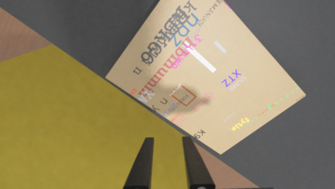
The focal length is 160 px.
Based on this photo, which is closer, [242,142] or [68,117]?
[242,142]

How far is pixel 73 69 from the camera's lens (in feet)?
1.91

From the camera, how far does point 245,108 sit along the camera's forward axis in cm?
17.8

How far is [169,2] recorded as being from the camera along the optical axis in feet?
0.42

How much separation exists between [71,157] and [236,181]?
141.0cm

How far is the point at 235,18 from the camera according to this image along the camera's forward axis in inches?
5.24

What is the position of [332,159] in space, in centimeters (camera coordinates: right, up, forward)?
(25.1, -9.9, 24.3)

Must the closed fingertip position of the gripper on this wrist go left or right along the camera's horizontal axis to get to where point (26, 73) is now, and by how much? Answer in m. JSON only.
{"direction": "left", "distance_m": 0.390}

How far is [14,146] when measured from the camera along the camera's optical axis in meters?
0.31

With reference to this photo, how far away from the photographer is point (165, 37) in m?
0.14

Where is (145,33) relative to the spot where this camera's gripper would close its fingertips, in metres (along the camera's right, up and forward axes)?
(-0.020, 0.089, 0.004)

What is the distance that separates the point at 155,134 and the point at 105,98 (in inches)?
9.70

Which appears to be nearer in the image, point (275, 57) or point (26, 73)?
point (275, 57)

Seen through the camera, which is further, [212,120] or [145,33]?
[212,120]

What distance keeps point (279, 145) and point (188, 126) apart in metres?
0.14

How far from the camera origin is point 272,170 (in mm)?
255

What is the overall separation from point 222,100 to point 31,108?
17.41 inches

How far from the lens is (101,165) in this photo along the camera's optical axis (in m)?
0.41

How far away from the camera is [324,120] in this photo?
20.6cm

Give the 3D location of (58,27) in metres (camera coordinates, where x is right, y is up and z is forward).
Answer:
(-0.101, 0.062, 0.149)

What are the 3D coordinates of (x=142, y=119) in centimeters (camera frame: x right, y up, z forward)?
(-10.4, -10.4, 67.6)

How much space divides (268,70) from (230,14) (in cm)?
6.8

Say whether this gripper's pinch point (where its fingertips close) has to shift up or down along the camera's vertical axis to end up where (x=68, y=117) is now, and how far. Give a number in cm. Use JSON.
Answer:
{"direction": "down", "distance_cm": 2.5}

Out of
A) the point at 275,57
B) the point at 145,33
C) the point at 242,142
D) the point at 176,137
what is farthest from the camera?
the point at 176,137

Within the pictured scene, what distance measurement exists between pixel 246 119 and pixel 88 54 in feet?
0.61

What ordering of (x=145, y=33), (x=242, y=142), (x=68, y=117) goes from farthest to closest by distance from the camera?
(x=68, y=117) → (x=242, y=142) → (x=145, y=33)

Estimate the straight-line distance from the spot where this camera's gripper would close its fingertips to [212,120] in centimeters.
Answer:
7.3
